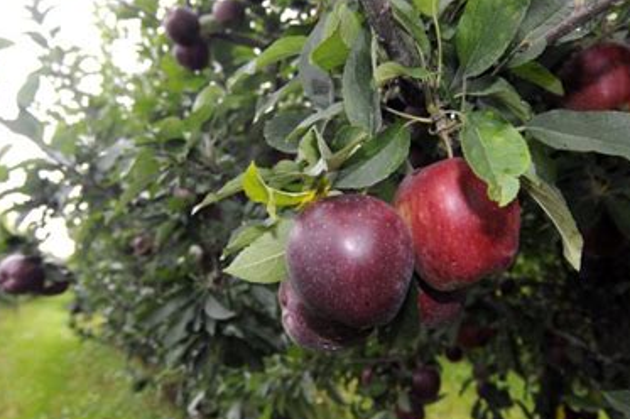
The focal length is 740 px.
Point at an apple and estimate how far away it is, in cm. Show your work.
Location: (350, 261)
Opposite edges: (323, 200), (380, 325)
Span in the image = √((380 − 323)² + (325 − 200)²) = 137 px
Physical span ≈ 8.0 cm
Distance = focal length × physical span / span in the image = 740 × 8.0 / 137 = 43.2 cm
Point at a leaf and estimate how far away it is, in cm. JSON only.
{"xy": [608, 136], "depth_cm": 42.3}
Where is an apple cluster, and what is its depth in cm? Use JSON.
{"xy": [26, 276], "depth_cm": 108.6}
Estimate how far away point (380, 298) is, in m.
0.432
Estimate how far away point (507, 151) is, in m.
0.386
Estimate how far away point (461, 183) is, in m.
0.457
